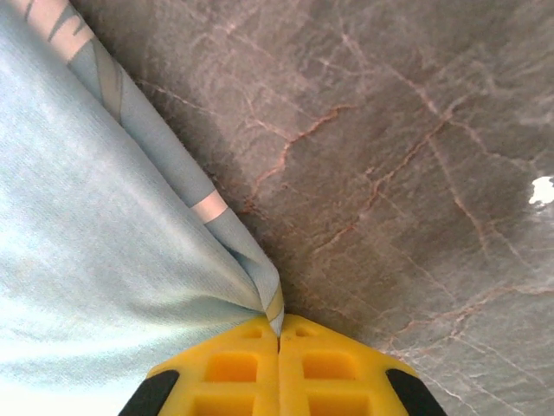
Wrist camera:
**Question:** the depth at point (493, 242)? Tell me briefly.
**Answer:** Around 6.4 centimetres.

**Question:** Give an estimate of the distance between point (283, 160) and point (336, 214). Tell me briefly.
**Answer:** I'd say 1.6 centimetres.

**Question:** Point (283, 160) is how far from the camera? Tell me briefly.
**Answer:** It's 6.9 centimetres away.

**Question:** Estimate how far point (62, 363) lies from point (493, 242) in the physical scene. Tell me briefly.
**Answer:** It comes to 13.6 centimetres.

**Question:** I want the depth gap: how far behind point (293, 191) is point (62, 363)? Tell me briefly.
**Answer:** By about 4.4 centimetres.

